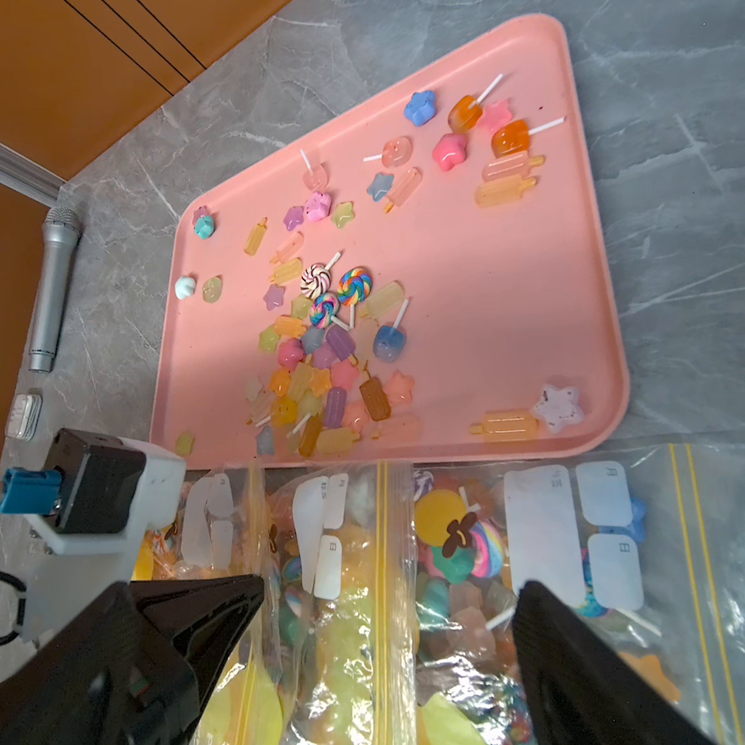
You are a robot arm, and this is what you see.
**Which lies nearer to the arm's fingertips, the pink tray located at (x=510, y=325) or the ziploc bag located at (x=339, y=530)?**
It's the ziploc bag that's closer.

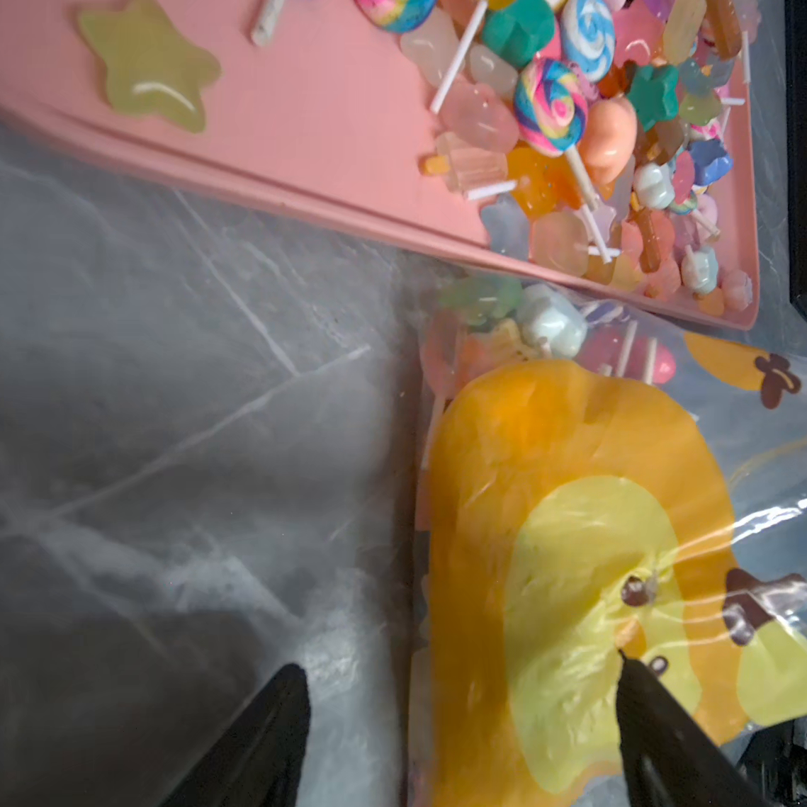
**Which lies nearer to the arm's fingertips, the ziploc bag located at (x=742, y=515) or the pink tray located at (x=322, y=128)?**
It's the ziploc bag that's closer.

